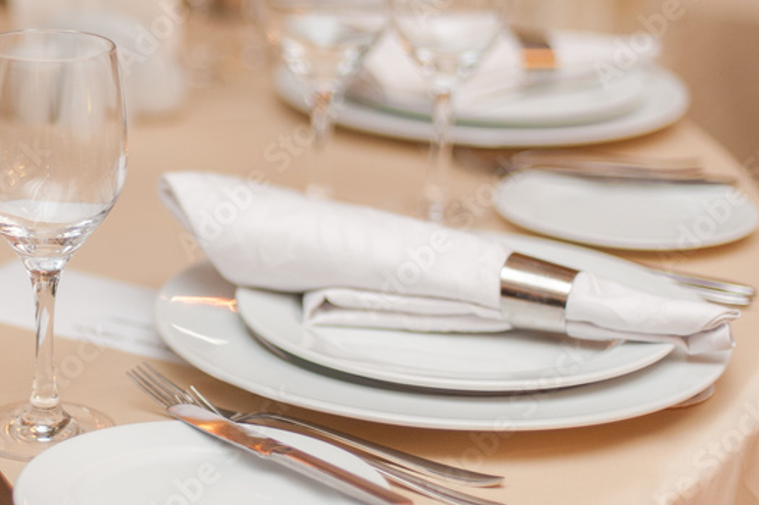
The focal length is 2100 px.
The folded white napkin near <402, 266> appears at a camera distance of 1028 mm.
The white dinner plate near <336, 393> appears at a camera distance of 970 mm.
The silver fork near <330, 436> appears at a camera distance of 939 mm.
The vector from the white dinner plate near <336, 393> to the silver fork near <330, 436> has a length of 35 mm.
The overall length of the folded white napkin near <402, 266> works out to 290 mm.
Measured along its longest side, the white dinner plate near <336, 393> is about 253 mm.
